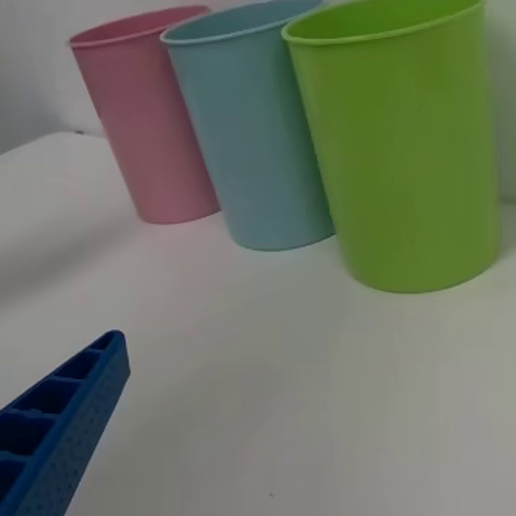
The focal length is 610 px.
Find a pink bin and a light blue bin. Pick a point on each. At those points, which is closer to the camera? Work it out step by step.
Pink bin: pixel (135, 90), depth ≈ 65.0 cm
Light blue bin: pixel (238, 87), depth ≈ 54.0 cm
Depths: 54.0 < 65.0
Closer: light blue bin
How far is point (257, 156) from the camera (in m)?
0.574
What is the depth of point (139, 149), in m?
0.685
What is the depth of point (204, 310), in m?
0.551
